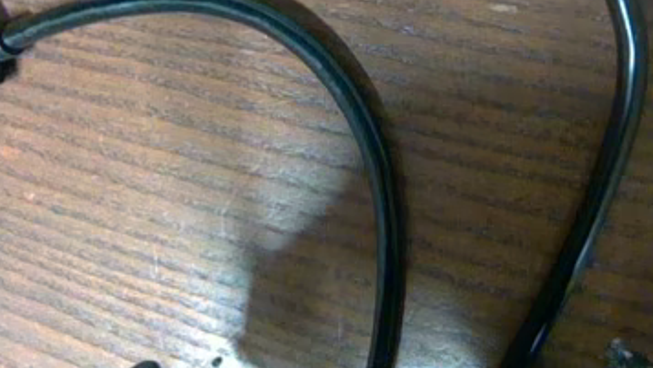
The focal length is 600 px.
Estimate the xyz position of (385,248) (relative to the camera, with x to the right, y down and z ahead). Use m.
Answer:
(0.010, 0.011, 0.101)

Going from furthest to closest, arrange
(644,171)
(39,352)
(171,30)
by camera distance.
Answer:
(39,352), (171,30), (644,171)

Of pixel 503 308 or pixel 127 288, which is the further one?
pixel 127 288

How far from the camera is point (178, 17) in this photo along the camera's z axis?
0.112 meters

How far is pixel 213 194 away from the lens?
0.113 meters

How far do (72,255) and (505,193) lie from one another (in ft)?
0.290

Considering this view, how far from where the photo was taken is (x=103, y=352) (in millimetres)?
126

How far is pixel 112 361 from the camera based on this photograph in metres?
0.126

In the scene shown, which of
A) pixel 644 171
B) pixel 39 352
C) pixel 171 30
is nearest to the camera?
pixel 644 171

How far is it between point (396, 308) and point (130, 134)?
0.060m

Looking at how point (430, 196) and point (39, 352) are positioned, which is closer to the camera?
point (430, 196)

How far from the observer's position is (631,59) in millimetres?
84

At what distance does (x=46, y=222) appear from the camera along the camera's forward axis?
0.419 feet

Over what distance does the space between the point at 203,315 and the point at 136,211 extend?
0.024 meters

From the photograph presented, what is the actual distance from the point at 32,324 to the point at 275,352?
5.8cm

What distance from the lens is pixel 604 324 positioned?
91mm

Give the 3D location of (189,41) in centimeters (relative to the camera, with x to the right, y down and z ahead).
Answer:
(-2.5, -2.6, 11.1)

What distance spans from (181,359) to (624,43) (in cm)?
9.8

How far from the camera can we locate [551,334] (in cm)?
9.4

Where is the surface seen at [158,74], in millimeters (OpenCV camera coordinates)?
(-31, -20, 114)

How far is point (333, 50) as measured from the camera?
0.334 feet

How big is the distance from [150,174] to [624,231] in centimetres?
8.5
